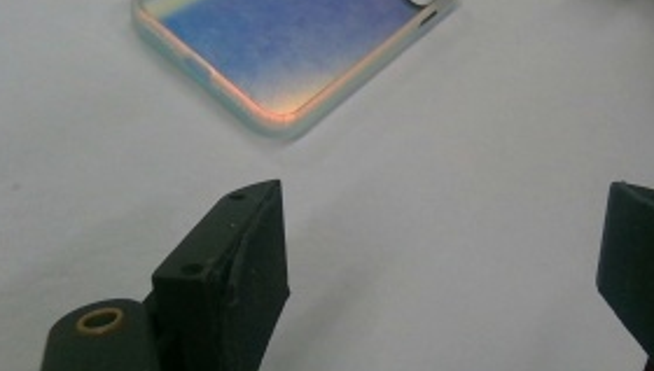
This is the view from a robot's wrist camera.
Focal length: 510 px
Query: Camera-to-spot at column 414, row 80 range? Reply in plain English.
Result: The range from the camera to the spot at column 414, row 80 is 22.0 centimeters.
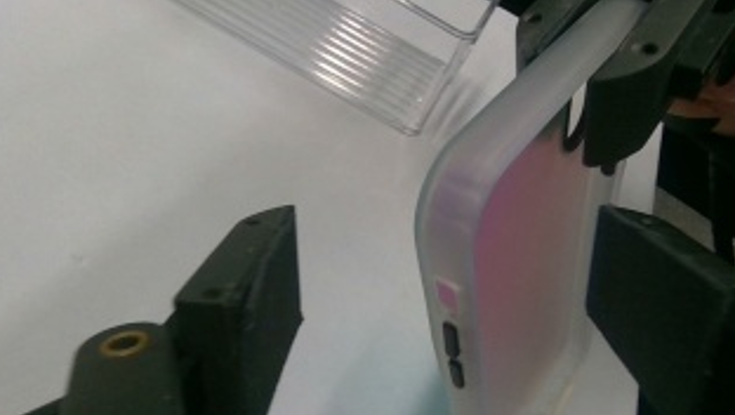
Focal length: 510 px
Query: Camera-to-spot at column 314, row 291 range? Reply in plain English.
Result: The range from the camera to the spot at column 314, row 291 is 22.7 centimeters.
